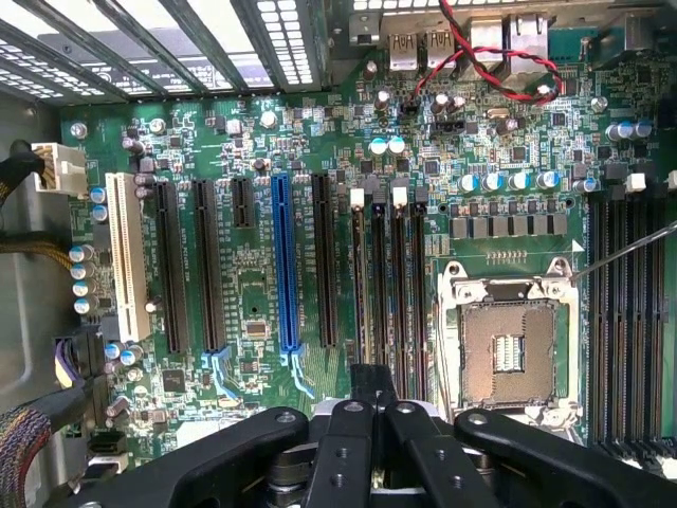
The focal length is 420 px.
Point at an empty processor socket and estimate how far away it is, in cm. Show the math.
Pixel: (509, 344)
Edges: (509, 303), (509, 406)
Span in pixels = 406 - 303 = 103 px
Actual span ~ 5.7 cm
Distance from the camera = focal length * actual span / span in pixels = 420 * 5.7 / 103 = 23.2 cm
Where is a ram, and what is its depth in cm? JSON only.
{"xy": [379, 296], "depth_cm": 22.1}
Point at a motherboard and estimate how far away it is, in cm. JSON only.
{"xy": [254, 285], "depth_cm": 22.4}
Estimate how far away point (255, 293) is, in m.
0.225
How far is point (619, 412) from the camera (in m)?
0.225
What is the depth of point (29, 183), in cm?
20.2
